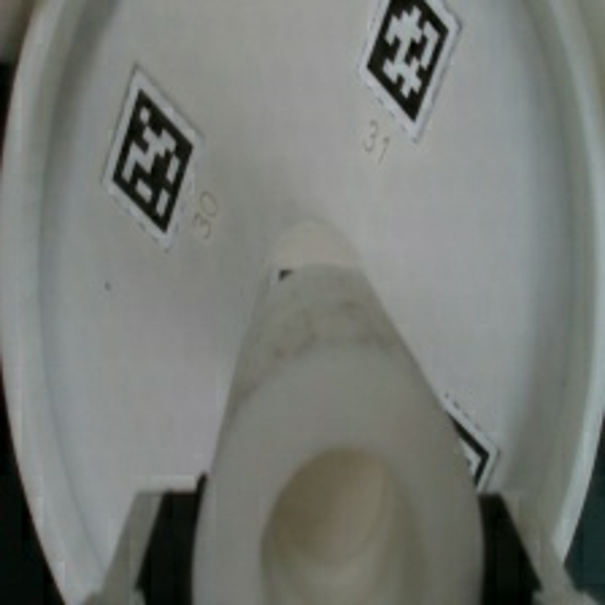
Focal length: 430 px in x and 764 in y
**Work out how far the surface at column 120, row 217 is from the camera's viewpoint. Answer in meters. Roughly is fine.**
0.15

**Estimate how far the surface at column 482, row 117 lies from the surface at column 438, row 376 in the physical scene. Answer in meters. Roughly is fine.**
0.05

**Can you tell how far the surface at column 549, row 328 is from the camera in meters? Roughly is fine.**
0.16

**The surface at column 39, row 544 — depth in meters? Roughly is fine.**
0.17

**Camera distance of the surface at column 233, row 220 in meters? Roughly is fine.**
0.15

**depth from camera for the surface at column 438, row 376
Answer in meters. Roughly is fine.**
0.16

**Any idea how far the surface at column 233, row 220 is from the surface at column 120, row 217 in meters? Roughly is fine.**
0.04

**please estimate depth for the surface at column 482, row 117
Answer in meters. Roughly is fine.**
0.15

